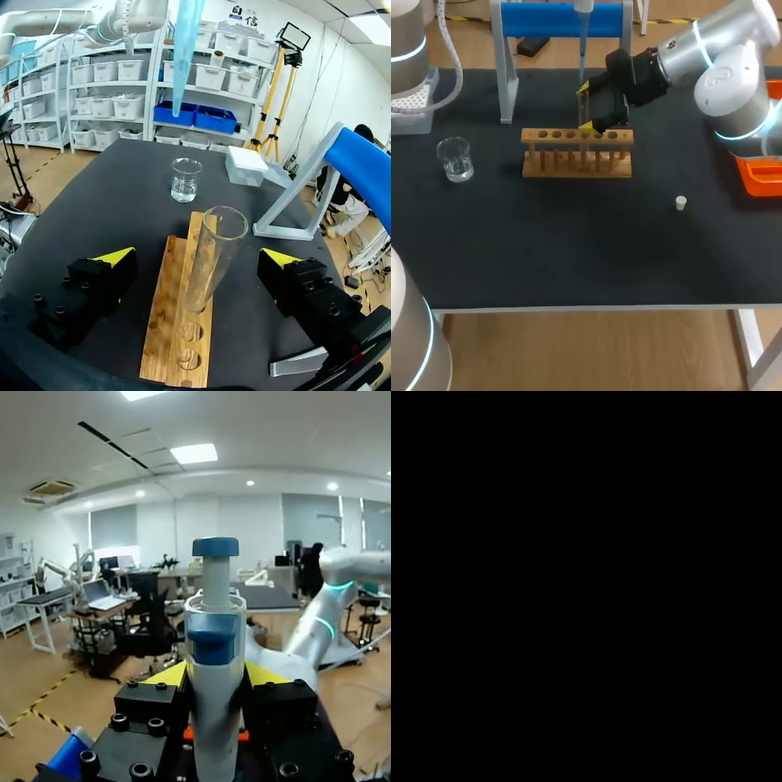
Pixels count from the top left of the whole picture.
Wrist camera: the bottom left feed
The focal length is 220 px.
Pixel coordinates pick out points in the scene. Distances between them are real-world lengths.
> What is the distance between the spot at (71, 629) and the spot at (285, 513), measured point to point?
Looks like 521 centimeters.
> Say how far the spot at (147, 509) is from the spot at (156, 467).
Roughly 221 centimeters in a straight line.
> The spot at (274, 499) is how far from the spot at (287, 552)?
roughly 133 centimeters
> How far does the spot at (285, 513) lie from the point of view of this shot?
That's 479 centimeters.
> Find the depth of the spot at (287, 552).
The camera is 489 centimeters from the spot at (287, 552).
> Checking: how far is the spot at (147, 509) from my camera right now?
534 centimeters or so.
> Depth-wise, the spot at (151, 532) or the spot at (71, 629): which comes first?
the spot at (71, 629)
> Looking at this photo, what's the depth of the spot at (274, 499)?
Looks like 476 centimeters.
